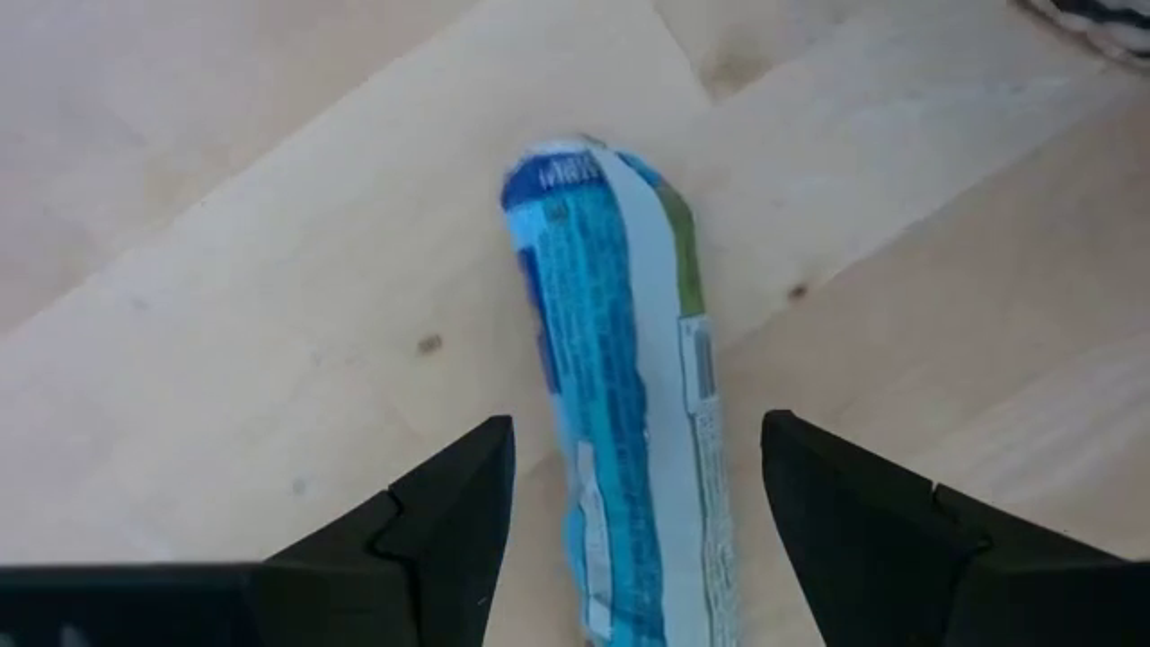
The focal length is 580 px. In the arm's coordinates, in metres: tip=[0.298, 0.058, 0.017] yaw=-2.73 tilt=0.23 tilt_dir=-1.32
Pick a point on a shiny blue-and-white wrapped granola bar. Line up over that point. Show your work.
Shiny blue-and-white wrapped granola bar: pixel (615, 380)
Going straight down, the gripper lands at: (631, 427)
Error right in the picture ≈ -0.004 m
Error up in the picture ≈ 0.009 m
Picture right, in the arm's axes = (cos(yaw), sin(yaw)) = (cos(-2.73), sin(-2.73)) = (-0.916, -0.400)
Picture up, in the arm's axes = (-sin(yaw), cos(yaw)) = (0.400, -0.916)
Move = error right × picture right + error up × picture up = -0.004 × (-0.916, -0.400) + 0.009 × (0.400, -0.916) = (0.007, -0.007) m
Target = tip + move = (0.298, 0.058) + (0.007, -0.007) = (0.305, 0.051) m
Length of the move = √(0.007² + (-0.007)²) = 0.010 m
Lined up before moving (within 0.02 m)? 0.010 < 0.02, so yes
